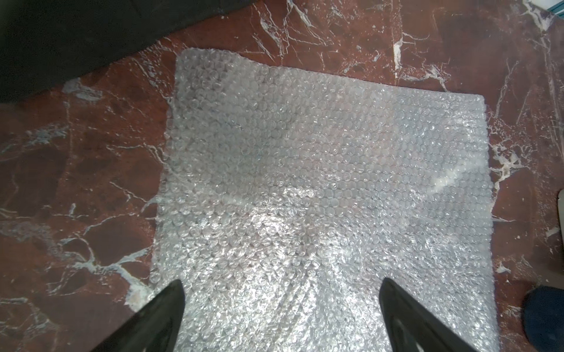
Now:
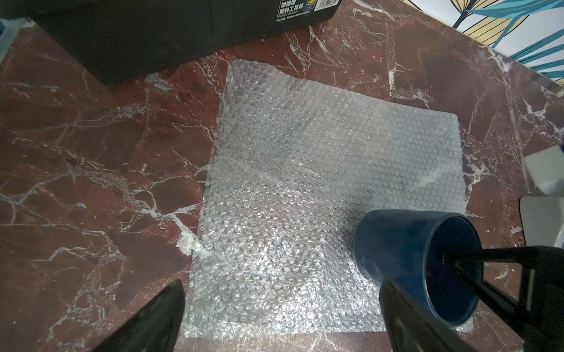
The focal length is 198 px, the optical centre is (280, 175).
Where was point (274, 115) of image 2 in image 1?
[243, 120]
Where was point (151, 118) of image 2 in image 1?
[76, 141]
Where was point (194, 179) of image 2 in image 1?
[142, 217]
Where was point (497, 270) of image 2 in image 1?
[529, 282]
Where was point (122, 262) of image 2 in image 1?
[55, 333]
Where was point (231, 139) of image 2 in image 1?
[187, 159]
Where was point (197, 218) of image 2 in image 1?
[149, 265]
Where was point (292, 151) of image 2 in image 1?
[268, 166]
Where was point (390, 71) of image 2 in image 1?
[396, 44]
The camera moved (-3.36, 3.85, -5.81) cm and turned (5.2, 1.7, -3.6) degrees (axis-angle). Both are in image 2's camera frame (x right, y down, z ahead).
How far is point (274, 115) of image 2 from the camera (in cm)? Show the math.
In image 1: (243, 120)
Lens distortion: small
Corrected for the turn = (243, 120) rotated by (-5.2, -1.7, 3.6) degrees = (241, 136)
Parallax in x = 241 − 274 = -33 px
Pixels from centre = 241 − 280 = -39 px
Depth = (focal length × move right − pixels from centre × move ahead) / parallax = (198 × (-3.36) − (-39) × (-5.81)) / (-33) = (-665.28 − 226.59) / (-33) = -891.87 / (-33) = 27.0 cm
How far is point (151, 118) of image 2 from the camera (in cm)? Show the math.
In image 1: (76, 141)
Lens distortion: small
Corrected for the turn = (76, 141) rotated by (-5.2, -1.7, 3.6) degrees = (69, 145)
Parallax in x = 69 − 151 = -82 px
Pixels from centre = 69 − 280 = -211 px
Depth = (focal length × move right − pixels from centre × move ahead) / parallax = (198 × (-3.36) − (-211) × (-5.81)) / (-82) = (-665.28 − 1225.91) / (-82) = -1891.19 / (-82) = 23.1 cm
